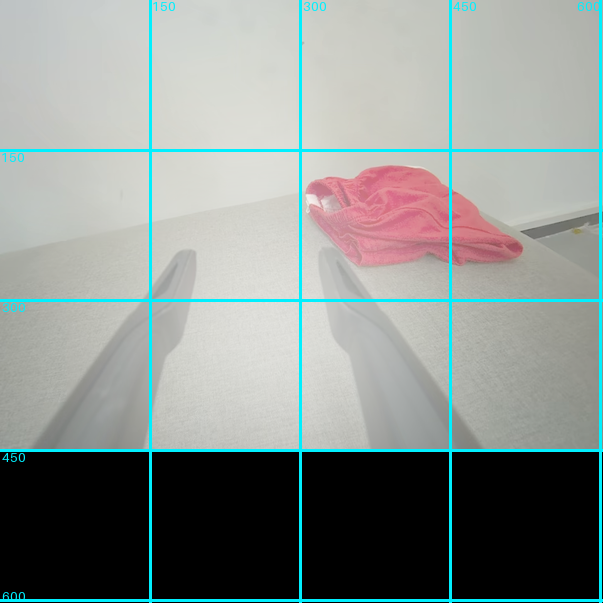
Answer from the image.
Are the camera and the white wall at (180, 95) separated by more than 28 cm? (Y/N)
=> Y
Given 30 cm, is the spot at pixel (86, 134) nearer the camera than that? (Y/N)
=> N
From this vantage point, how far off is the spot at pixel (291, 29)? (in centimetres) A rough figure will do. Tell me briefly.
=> Maybe 54 cm.
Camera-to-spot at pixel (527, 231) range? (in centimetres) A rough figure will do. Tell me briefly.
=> Roughly 84 cm from the viewpoint.
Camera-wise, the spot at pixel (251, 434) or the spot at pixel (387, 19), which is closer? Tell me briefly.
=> Looks like the spot at pixel (251, 434).
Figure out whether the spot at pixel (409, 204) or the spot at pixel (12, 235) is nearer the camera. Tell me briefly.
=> I'd say the spot at pixel (409, 204).
